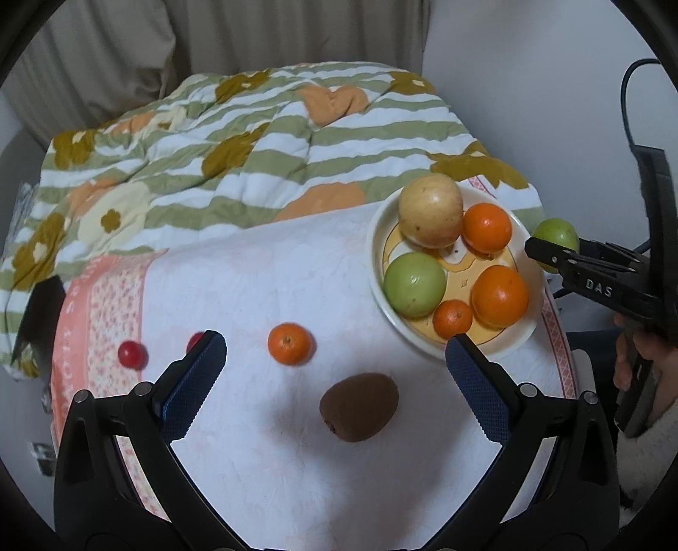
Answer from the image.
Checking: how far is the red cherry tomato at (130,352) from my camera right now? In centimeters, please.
19.1 cm

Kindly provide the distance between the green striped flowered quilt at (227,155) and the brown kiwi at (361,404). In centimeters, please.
61.8 cm

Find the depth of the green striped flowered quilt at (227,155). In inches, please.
22.6 in

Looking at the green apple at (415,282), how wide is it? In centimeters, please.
5.2 cm

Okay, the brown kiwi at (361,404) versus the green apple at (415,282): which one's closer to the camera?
the brown kiwi

